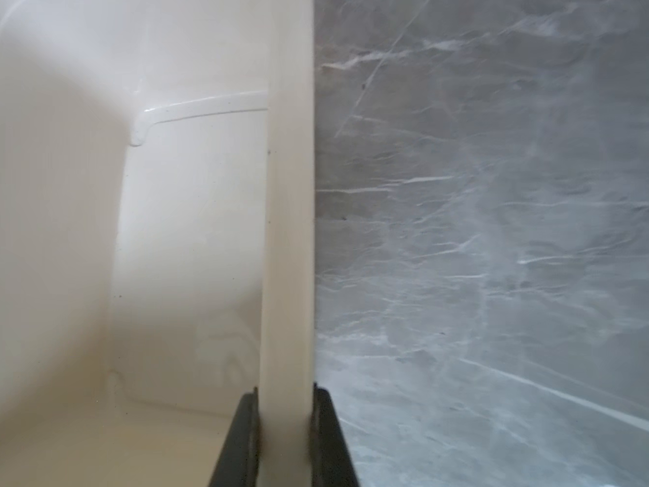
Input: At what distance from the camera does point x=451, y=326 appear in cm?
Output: Close to 23.9 cm.
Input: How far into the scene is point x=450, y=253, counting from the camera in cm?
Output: Close to 24.5 cm.
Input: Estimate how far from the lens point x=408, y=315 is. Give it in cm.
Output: Roughly 24.5 cm.
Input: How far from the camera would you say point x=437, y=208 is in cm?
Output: Close to 25.0 cm.
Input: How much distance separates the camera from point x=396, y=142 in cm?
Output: Roughly 26.1 cm.
